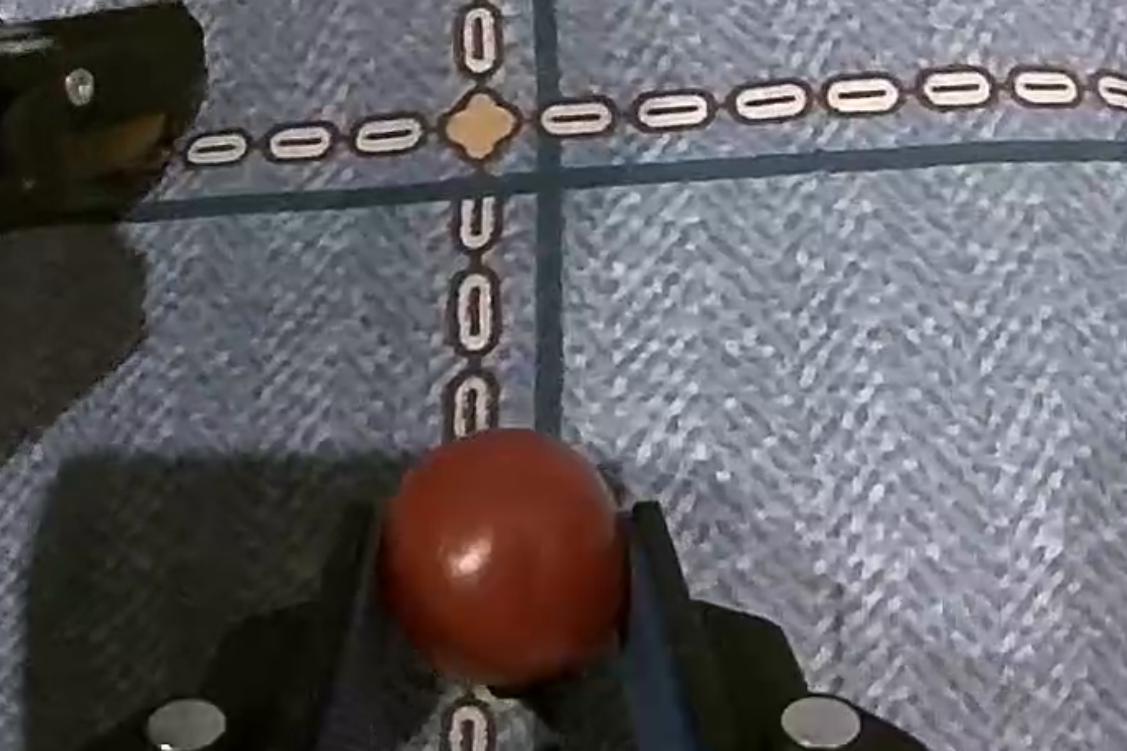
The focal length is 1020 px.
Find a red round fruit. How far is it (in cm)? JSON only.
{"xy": [500, 552], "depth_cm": 10.4}
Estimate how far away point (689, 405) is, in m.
0.144
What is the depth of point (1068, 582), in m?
0.124
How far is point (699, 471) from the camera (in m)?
0.141
